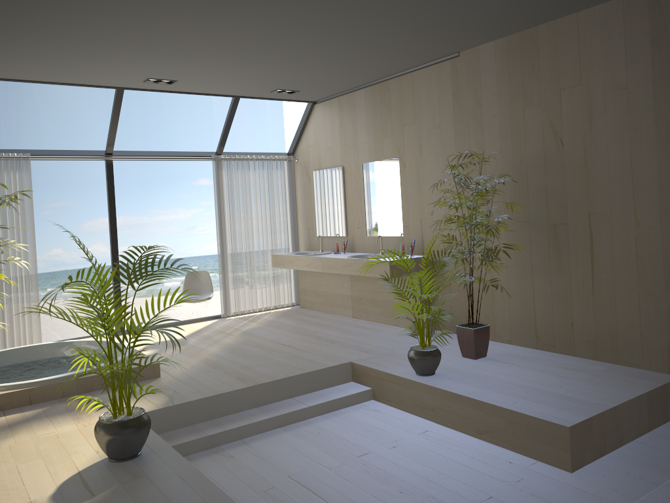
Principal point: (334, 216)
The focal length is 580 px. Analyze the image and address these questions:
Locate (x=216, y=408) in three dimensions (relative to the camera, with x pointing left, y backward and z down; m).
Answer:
(0.87, -4.26, 1.41)

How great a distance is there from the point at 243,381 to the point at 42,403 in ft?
4.84

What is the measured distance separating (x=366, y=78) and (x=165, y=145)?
12.0m

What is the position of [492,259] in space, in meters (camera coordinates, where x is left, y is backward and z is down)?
(-1.30, -4.77, 0.35)

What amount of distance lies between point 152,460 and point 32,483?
23.2 inches

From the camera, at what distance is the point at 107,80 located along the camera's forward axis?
5.86 meters

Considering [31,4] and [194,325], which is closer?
[31,4]

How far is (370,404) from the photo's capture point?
4.65 m

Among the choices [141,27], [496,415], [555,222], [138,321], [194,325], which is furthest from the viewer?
[194,325]

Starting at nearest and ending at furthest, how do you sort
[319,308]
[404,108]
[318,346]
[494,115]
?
[494,115] < [318,346] < [404,108] < [319,308]

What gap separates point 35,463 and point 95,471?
0.43 metres

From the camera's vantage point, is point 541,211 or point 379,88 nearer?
point 541,211

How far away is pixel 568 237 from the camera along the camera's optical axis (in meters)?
4.73

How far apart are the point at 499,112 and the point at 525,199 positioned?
0.82 meters

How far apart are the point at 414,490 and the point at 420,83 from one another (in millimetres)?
4077

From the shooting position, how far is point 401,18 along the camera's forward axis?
14.6 feet

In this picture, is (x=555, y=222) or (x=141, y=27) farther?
(x=555, y=222)

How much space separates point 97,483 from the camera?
2926mm

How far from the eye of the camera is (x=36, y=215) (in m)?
15.5

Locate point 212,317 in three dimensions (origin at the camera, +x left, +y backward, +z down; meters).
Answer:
(1.57, -7.43, 1.30)

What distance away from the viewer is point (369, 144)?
266 inches

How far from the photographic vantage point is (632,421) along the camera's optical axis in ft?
12.1

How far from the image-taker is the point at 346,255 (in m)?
6.84
